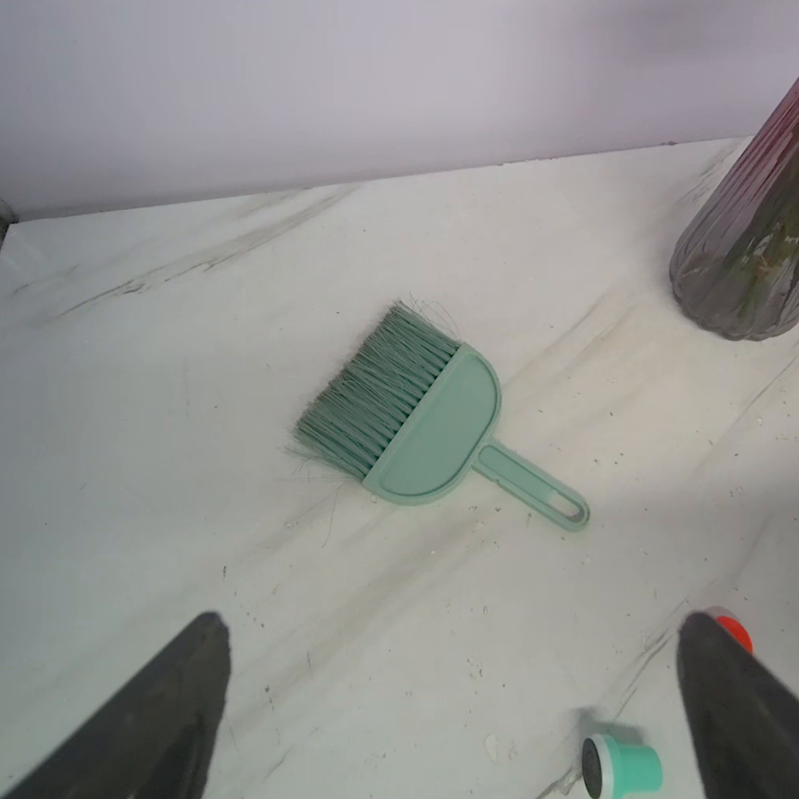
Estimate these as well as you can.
gripper approach offset of the green hand brush at (419, 426): 237 mm
distance, fingertips to the green stamp at (620, 768): 225 mm
the green hand brush at (419, 426) side relative to gripper (left/right): Left
